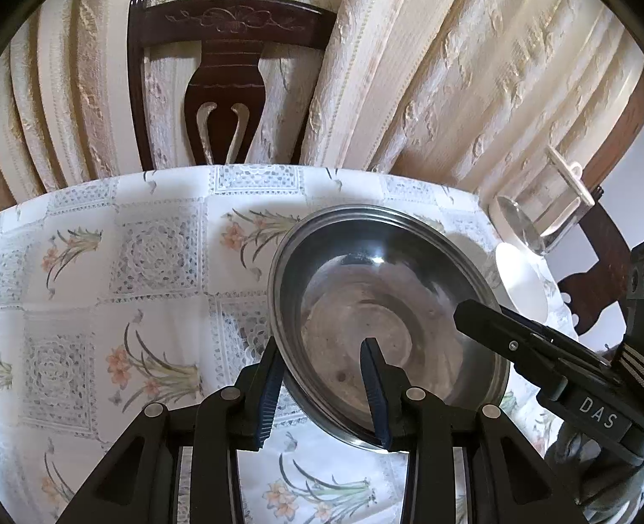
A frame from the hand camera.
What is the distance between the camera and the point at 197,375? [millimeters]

approx. 151mm

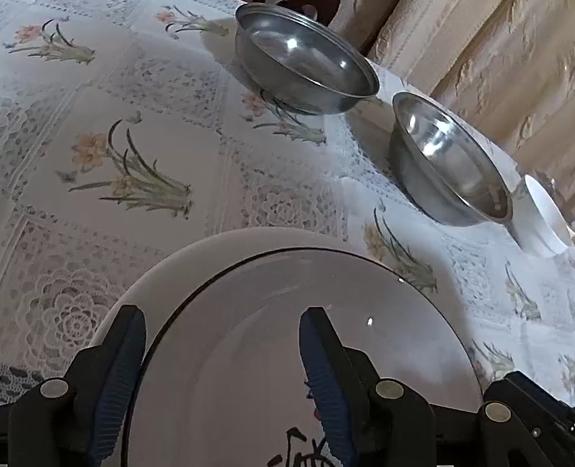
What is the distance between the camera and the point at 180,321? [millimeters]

approx. 124mm

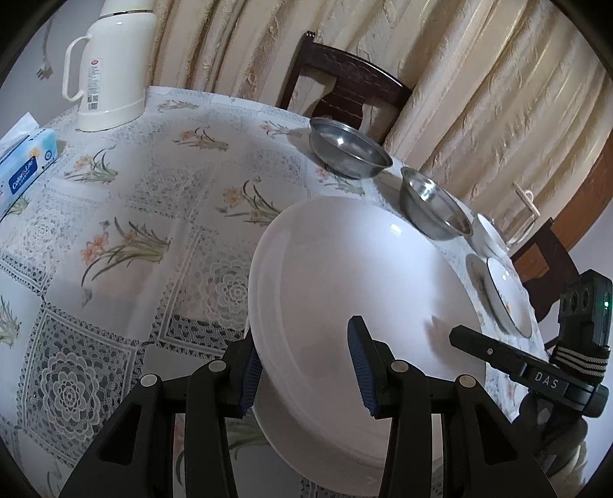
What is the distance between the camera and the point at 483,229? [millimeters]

approx. 381mm

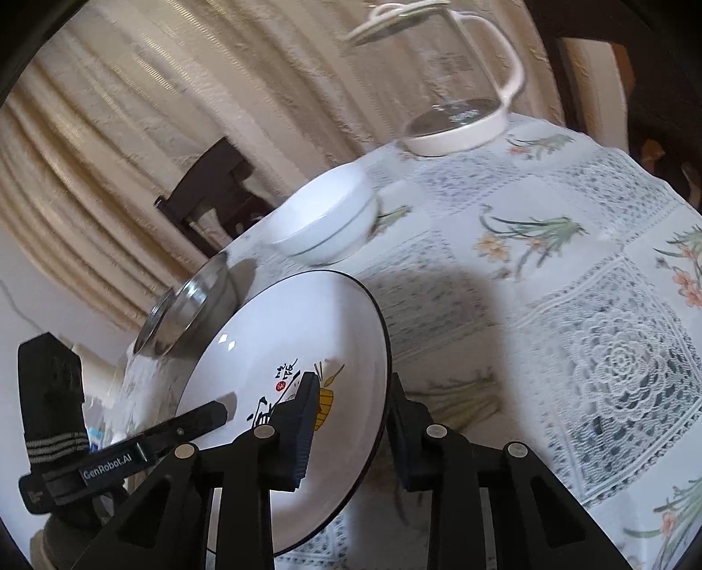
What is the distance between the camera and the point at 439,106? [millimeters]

approx. 321mm

